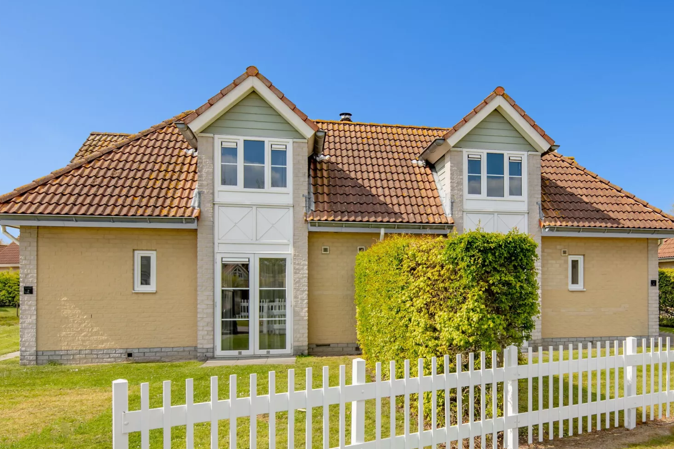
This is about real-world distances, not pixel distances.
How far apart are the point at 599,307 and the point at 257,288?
423 inches

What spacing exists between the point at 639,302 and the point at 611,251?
6.38 feet

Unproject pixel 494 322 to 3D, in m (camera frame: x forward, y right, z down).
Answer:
(4.69, 1.85, 1.15)

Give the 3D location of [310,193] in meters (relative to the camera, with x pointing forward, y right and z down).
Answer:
(11.54, -0.79, -0.90)

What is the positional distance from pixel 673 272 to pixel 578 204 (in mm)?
9136

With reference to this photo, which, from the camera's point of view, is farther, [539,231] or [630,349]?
[539,231]

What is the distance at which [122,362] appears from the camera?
1014 centimetres

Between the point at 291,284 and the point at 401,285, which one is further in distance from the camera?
the point at 291,284

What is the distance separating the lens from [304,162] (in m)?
11.2

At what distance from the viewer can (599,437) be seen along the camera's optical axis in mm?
5433

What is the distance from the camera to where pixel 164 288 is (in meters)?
10.5

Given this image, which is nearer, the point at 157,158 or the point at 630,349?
the point at 630,349

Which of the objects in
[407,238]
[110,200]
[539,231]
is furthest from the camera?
[539,231]

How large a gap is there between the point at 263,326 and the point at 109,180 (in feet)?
19.4

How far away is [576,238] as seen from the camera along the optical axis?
12.8 meters

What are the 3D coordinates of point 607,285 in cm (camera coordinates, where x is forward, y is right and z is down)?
(1286, 865, 197)

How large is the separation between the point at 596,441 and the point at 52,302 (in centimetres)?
1188

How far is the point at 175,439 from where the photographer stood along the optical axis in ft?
17.0

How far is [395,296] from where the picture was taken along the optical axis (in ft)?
20.7

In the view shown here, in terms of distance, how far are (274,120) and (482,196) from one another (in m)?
6.62

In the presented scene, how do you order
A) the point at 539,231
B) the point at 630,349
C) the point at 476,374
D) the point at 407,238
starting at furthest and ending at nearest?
the point at 539,231 > the point at 407,238 > the point at 630,349 > the point at 476,374

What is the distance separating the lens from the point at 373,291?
25.8 feet

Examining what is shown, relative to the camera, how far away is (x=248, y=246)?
423 inches
